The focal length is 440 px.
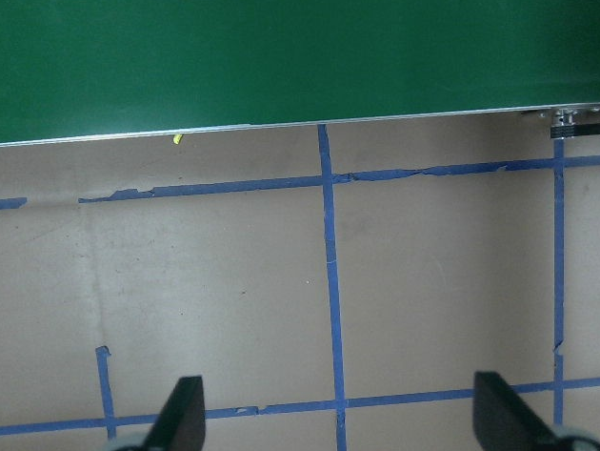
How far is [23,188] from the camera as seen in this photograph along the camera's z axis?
447mm

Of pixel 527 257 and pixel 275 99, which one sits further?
pixel 527 257

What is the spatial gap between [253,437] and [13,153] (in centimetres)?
38.7

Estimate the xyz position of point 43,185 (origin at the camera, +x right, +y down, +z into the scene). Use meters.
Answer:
(-0.259, -0.040, 0.447)

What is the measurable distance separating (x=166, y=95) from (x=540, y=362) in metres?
0.467

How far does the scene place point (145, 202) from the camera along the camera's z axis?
0.451m

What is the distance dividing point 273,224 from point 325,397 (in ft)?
0.643

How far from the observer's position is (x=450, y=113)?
1.230ft

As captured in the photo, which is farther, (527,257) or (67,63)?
(527,257)

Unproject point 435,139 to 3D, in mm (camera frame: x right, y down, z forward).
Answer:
(138, -88, 448)

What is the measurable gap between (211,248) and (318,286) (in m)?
0.118

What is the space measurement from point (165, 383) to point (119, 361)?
0.054 meters

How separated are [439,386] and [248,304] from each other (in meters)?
0.227

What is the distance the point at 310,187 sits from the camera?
45.2cm

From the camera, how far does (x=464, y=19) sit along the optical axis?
0.365 m

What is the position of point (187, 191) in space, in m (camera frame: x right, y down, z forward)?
(-0.115, -0.035, 0.450)

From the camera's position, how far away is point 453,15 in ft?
1.196

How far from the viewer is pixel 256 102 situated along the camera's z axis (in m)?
0.368

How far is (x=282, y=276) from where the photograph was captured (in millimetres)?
462

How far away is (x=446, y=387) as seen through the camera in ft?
1.573

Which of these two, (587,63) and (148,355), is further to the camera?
(148,355)
